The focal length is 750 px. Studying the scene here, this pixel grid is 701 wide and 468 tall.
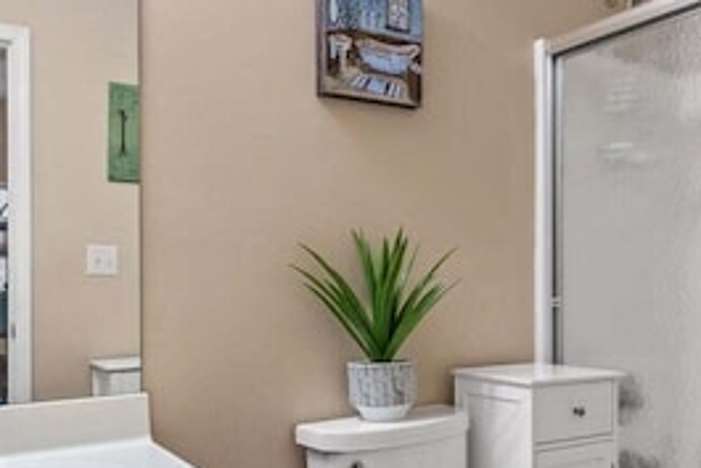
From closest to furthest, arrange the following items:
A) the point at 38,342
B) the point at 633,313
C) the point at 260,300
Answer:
the point at 38,342 → the point at 260,300 → the point at 633,313

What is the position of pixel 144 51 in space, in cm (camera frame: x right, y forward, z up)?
(-44, 165, 39)

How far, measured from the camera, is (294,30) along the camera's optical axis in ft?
6.13

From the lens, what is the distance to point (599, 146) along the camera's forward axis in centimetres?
223

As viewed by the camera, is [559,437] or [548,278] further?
[548,278]

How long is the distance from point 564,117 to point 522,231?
14.6 inches

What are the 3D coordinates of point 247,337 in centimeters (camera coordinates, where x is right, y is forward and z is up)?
(-24, 175, -24)

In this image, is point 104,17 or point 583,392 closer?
point 104,17

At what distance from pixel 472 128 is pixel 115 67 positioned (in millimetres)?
1025

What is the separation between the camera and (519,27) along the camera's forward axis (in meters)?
2.30

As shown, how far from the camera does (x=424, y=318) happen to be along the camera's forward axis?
204 centimetres

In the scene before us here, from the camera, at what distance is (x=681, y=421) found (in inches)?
78.1

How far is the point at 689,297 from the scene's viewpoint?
6.53 feet

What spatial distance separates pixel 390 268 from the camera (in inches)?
75.0

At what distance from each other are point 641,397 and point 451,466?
65 cm

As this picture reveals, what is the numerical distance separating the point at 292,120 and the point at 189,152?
0.28 m

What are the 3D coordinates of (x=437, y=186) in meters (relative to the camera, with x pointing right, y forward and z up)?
(0.24, 2.10, 0.13)

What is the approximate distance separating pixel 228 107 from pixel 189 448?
0.78 meters

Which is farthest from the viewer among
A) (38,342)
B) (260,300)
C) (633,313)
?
(633,313)

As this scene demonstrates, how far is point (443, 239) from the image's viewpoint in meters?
2.10

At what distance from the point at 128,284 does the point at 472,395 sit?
37.4 inches

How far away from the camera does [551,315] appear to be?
229cm

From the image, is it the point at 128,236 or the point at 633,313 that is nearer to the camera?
the point at 128,236
